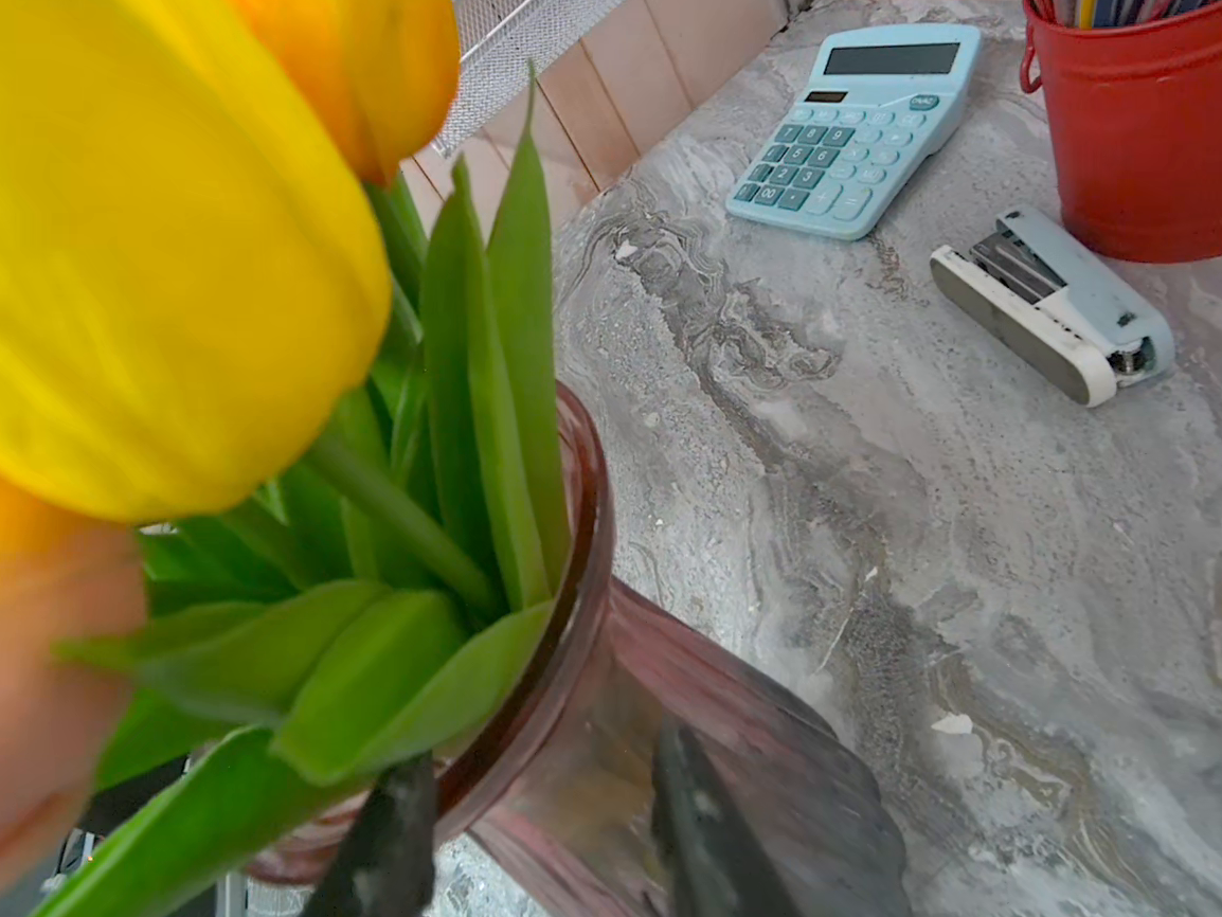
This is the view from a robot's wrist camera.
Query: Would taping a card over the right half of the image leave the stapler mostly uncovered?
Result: no
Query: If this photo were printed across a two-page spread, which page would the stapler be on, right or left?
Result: right
